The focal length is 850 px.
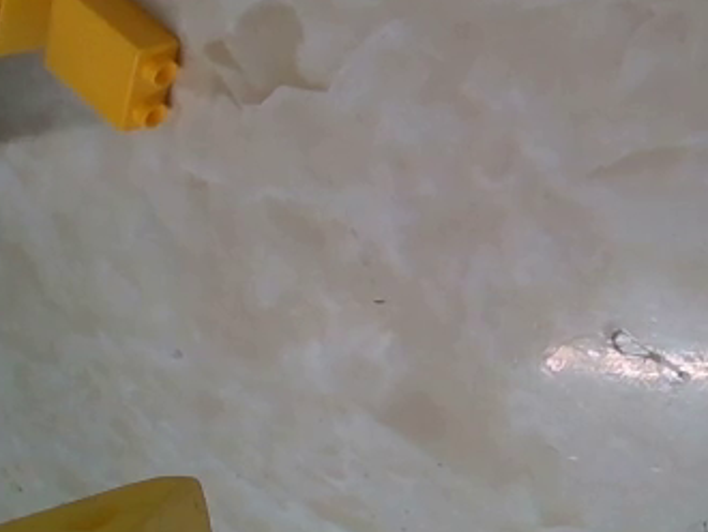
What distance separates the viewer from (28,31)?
0.915 feet

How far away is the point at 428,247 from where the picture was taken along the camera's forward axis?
0.231 m

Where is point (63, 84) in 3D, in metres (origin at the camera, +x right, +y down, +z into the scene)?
(-0.100, -0.063, 0.306)

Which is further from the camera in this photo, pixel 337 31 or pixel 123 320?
pixel 123 320

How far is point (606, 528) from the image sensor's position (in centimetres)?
22.9

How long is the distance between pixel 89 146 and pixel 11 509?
24.6 cm

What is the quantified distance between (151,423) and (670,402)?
221 millimetres

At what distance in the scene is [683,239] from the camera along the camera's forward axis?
0.182m

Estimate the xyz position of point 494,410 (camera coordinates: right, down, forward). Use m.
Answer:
(0.040, 0.041, 0.238)

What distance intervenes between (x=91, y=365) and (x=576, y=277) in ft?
0.756

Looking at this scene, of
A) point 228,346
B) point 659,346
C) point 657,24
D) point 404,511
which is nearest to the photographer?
point 657,24

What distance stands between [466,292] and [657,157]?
6.9cm

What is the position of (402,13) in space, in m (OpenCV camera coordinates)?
(0.012, -0.063, 0.207)

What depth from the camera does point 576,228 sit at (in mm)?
199

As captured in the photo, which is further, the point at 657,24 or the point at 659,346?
the point at 659,346

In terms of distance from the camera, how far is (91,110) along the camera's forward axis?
11.86 inches

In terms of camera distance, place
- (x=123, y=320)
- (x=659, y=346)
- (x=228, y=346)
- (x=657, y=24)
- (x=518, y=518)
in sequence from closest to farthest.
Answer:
(x=657, y=24)
(x=659, y=346)
(x=518, y=518)
(x=228, y=346)
(x=123, y=320)

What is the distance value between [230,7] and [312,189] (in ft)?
0.185

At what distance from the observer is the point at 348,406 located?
27.7cm

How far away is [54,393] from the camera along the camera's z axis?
39.6 centimetres

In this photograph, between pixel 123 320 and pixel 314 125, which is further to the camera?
pixel 123 320

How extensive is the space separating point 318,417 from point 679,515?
12.2 cm

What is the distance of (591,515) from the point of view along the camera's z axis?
0.231 metres
